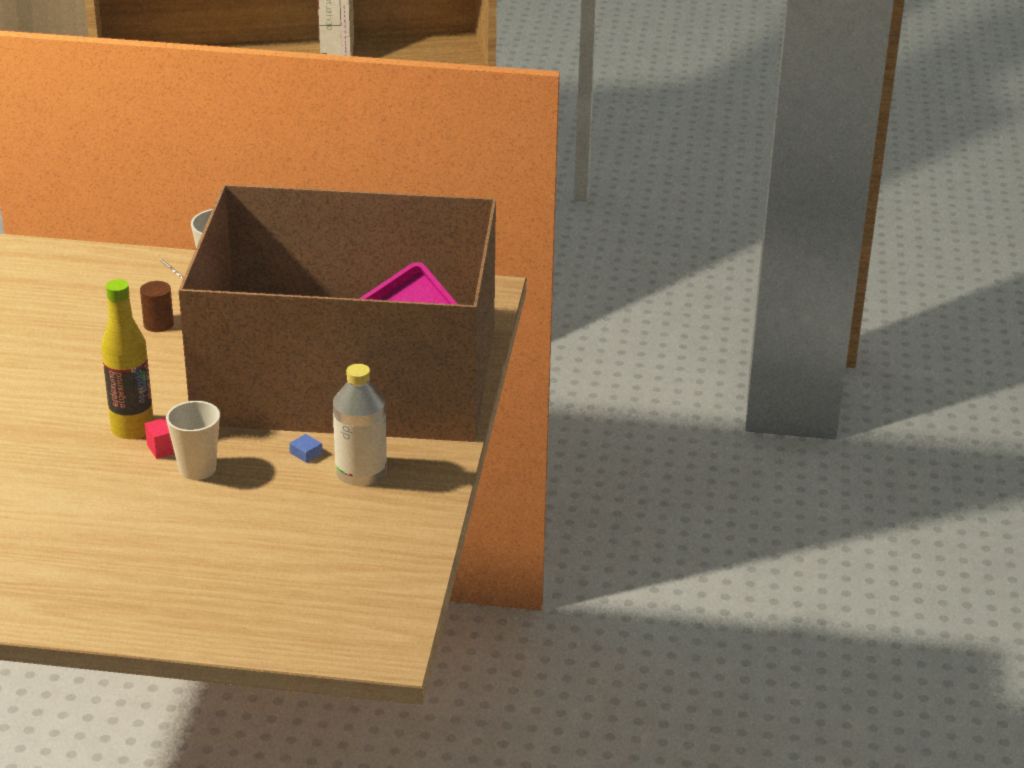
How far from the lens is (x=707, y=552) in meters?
4.065

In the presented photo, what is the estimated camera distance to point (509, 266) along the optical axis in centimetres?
348.3

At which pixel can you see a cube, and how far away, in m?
(159, 438), 2.717 m

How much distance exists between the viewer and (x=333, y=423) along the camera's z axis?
2779 mm

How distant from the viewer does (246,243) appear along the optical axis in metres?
2.974

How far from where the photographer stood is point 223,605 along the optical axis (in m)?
2.481

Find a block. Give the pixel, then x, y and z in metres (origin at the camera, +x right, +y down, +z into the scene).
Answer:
(305, 448), at (-0.281, 0.088, 2.728)

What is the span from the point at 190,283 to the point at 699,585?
1.582 m

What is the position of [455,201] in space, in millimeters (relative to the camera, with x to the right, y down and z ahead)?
(-82, -265, 2906)

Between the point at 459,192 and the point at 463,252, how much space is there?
1.578ft

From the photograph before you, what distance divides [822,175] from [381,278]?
1364 millimetres

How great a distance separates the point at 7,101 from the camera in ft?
11.272

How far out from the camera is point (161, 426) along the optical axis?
2.733 metres

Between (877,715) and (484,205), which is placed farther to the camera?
(877,715)

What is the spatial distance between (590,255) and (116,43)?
1919 millimetres

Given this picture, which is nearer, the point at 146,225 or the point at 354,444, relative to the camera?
the point at 354,444

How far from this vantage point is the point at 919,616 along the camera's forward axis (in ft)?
12.830

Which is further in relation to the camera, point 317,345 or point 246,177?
point 246,177

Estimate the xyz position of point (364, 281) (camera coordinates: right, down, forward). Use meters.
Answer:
(-0.220, -0.153, 2.994)
